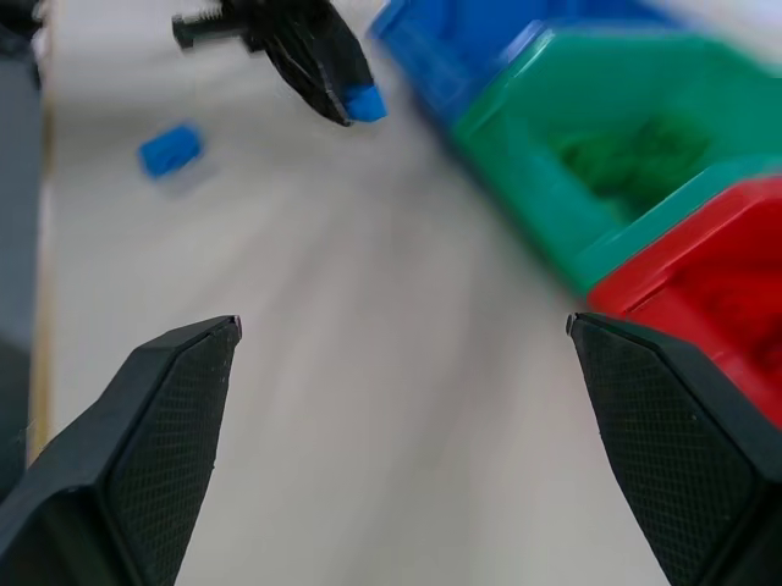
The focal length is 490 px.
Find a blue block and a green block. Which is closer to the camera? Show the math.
Blue block: pixel (169, 151), depth: about 23.9 cm
Green block: pixel (664, 143), depth: about 30.2 cm
Compare the depths: 23.9 < 30.2
Closer to the camera: blue block
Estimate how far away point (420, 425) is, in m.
0.180
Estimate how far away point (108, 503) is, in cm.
5.4
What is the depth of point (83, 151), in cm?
26.0
